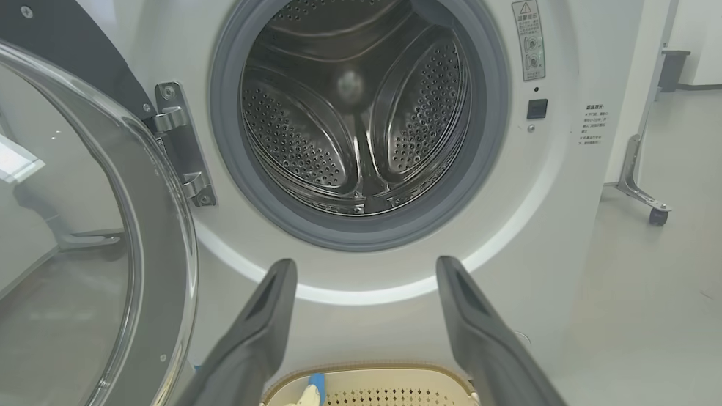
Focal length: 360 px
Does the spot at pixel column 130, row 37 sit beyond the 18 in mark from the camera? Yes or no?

no

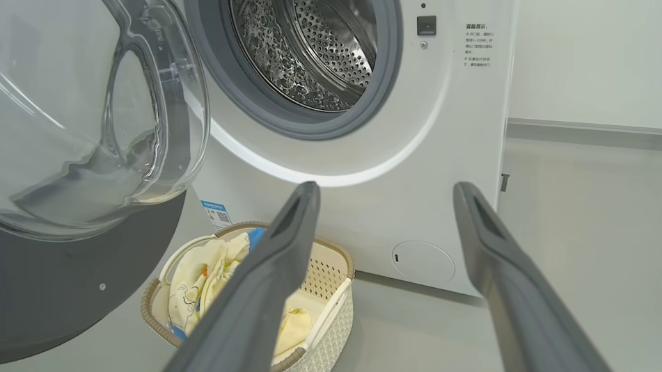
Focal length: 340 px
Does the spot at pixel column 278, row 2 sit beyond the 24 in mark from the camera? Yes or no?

yes

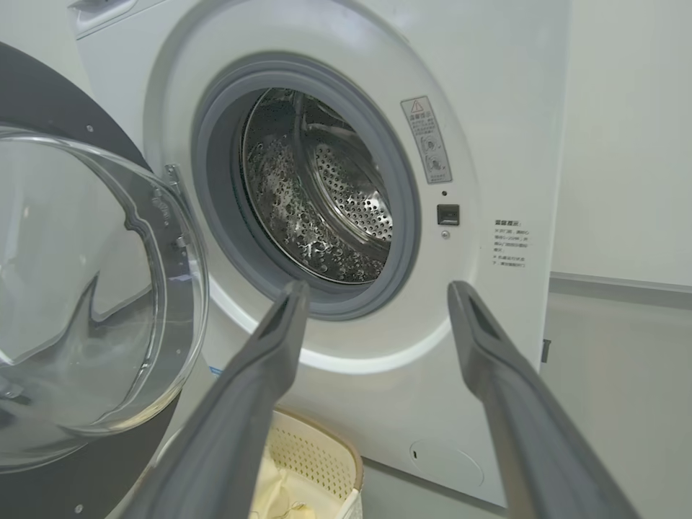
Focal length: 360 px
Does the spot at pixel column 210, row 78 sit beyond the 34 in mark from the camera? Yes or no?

no

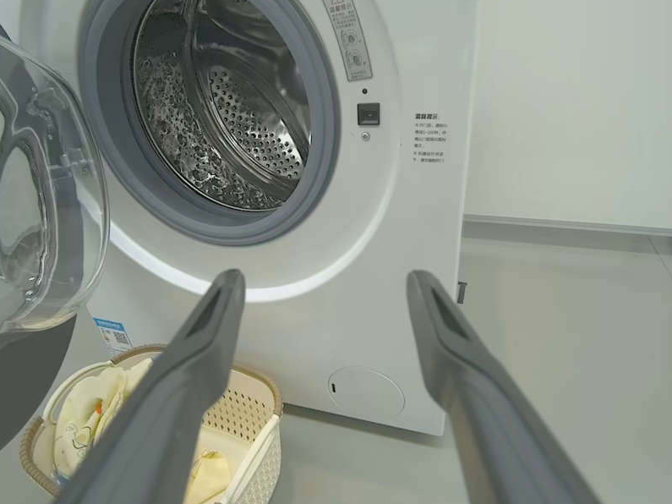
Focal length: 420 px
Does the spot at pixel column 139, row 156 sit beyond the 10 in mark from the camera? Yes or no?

yes

